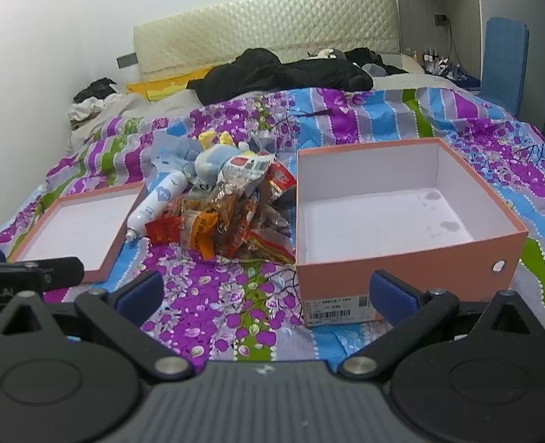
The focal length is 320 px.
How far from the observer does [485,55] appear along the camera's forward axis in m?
1.447

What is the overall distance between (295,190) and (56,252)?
573mm

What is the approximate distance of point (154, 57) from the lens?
6.293 ft

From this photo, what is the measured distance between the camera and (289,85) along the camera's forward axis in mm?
1033

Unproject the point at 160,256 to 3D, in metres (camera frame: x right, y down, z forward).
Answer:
(-0.214, 0.070, 0.590)

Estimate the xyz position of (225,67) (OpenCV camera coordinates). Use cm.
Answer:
(-18.9, -61.6, 117.9)

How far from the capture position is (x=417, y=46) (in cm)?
184.4

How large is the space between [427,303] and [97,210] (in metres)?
0.861

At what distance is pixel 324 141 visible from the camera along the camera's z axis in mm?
870

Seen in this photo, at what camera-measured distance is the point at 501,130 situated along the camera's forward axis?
29.28 inches

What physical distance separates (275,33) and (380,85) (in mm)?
1075

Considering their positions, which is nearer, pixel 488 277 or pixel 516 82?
pixel 488 277

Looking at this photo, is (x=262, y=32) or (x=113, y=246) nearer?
(x=113, y=246)

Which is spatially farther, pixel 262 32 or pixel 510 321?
pixel 262 32

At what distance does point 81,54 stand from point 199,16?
0.976m

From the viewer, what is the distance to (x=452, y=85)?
3.569 ft

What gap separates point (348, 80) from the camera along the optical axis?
3.239 ft

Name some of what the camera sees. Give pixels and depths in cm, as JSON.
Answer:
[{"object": "white bottle", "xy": [158, 206], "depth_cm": 68.0}, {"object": "blue plush toy", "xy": [214, 158], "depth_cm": 70.2}, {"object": "deep pink box", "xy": [405, 210], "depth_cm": 59.8}, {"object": "shallow pink lid", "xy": [84, 227], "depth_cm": 70.9}]
